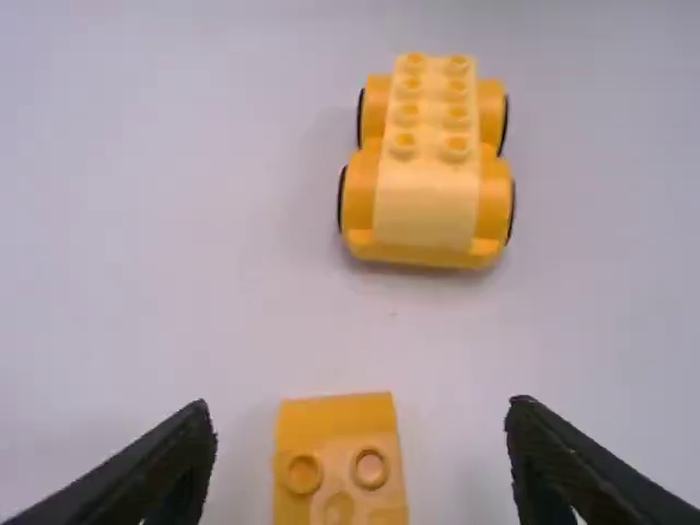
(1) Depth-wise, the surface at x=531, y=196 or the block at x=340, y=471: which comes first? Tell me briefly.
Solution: That would be the block at x=340, y=471.
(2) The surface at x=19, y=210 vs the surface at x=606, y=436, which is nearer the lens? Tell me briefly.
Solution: Should be the surface at x=606, y=436.
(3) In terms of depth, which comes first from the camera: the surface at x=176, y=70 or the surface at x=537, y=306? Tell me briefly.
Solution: Closer: the surface at x=537, y=306
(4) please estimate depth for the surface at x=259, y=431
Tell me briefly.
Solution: About 13.1 centimeters from the camera.
